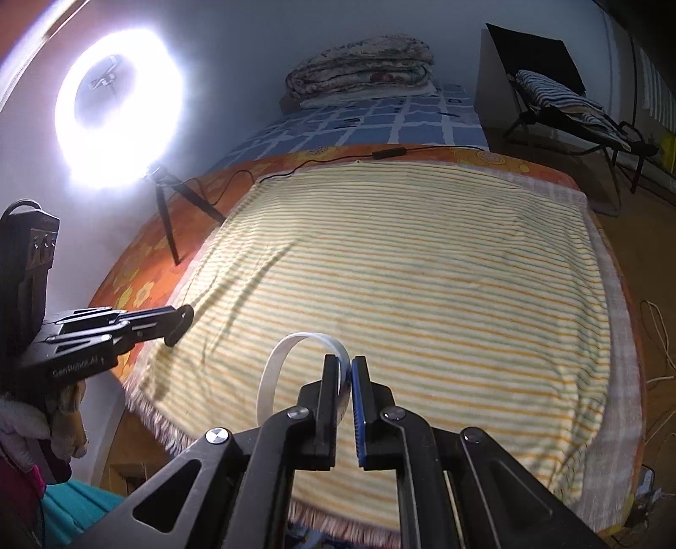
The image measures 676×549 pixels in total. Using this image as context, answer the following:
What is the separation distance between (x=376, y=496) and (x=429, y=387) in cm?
10.1

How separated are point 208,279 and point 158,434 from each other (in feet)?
0.765

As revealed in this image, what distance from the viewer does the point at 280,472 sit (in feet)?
0.173

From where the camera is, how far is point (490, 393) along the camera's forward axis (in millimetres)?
179

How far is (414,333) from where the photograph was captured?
23.0cm

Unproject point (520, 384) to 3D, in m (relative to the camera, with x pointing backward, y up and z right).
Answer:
(-0.174, -0.078, 0.156)

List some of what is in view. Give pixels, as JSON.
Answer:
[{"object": "chair", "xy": [546, 58]}, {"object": "lit ring light", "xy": [118, 114]}, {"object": "white wristband", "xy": [275, 372]}, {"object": "black cable", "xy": [338, 158]}]

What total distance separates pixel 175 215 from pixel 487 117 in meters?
1.777

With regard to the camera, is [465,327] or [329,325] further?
[329,325]

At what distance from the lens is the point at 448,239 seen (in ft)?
0.937

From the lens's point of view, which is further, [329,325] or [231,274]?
[231,274]

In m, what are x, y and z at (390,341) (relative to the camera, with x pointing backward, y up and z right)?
(-0.231, -0.044, 0.046)

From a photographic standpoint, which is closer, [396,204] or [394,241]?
[394,241]

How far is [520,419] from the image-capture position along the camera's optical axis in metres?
0.157

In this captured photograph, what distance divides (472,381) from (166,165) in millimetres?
1077

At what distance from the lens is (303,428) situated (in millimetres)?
74

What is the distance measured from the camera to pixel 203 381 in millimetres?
249

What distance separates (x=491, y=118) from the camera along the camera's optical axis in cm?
117.0
